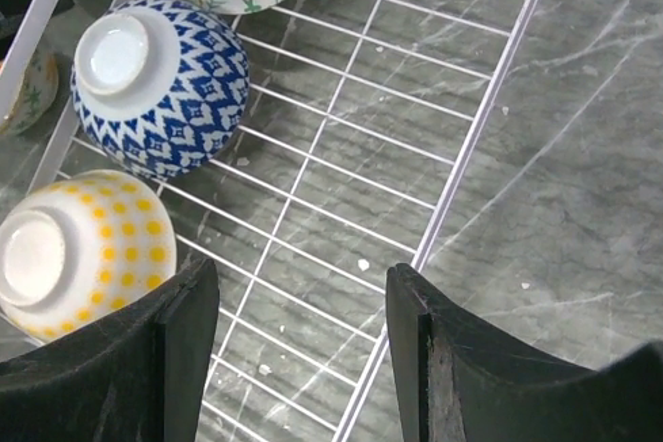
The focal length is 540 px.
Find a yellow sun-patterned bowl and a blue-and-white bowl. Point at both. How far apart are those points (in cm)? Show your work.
Yellow sun-patterned bowl: pixel (87, 244), depth ~ 28.9 cm
Blue-and-white bowl: pixel (159, 77), depth ~ 29.3 cm
Difference in the image plane ~ 9.9 cm
Depth difference = 29.3 - 28.9 = 0.4 cm
Straight-line distance = sqrt(difference in the image plane**2 + depth difference**2) = sqrt(9.9**2 + 0.4**2) = 9.9 cm
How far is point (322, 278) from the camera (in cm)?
34.7
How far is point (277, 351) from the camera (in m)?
0.347
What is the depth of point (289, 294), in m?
0.330
